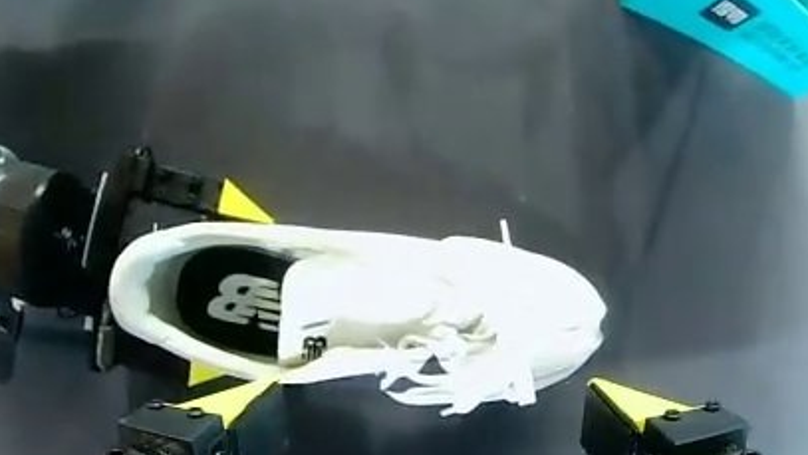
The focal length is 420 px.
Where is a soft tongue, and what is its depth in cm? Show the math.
Pixel: (342, 301)
Opposite edges: (350, 256), (366, 346)
Size in the image = sqrt((366 - 350)**2 + (346 - 256)**2) = 91 px
Real size ~ 4.2 cm
Depth = focal length * real size / size in the image = 420 * 4.2 / 91 = 19.4 cm
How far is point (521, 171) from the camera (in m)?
0.310
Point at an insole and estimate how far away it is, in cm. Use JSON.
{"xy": [229, 283], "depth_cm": 21.6}
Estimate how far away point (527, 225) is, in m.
0.307
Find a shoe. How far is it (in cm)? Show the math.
Pixel: (461, 322)
Opposite edges: (343, 375), (369, 232)
Size in the image = sqrt((369 - 343)**2 + (375 - 232)**2) = 145 px
Real size ~ 6.8 cm
Depth = focal length * real size / size in the image = 420 * 6.8 / 145 = 19.7 cm
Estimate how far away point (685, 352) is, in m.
0.336
